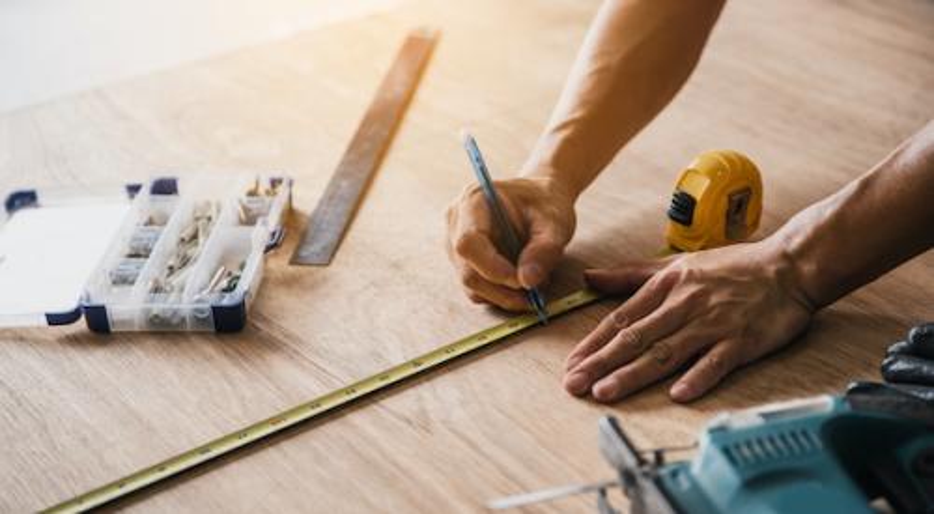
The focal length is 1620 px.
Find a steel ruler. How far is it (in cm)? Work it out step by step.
Location: (365, 154)
Endpoints: (307, 264), (426, 30)
Apparent size = √((426 − 307)² + (264 − 30)²) = 263 px
Actual size ≈ 21.0 cm
Depth = focal length × actual size / apparent size = 1620 × 21.0 / 263 = 129.4 cm
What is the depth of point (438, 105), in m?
1.39
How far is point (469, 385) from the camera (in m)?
1.04
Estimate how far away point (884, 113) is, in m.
1.36
